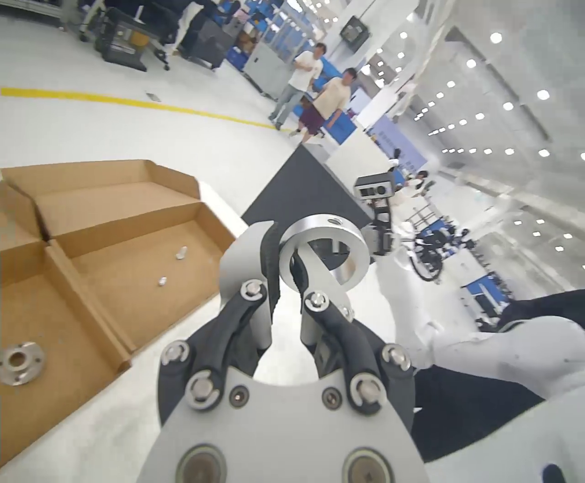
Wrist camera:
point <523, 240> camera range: 4.9m.
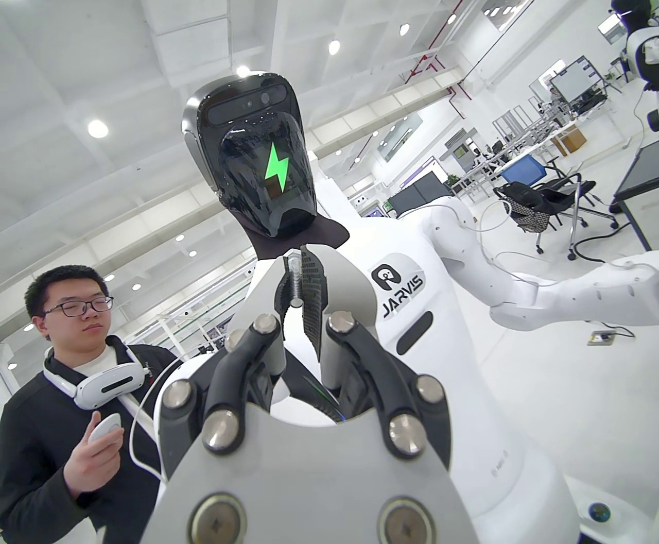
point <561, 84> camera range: 2.5m.
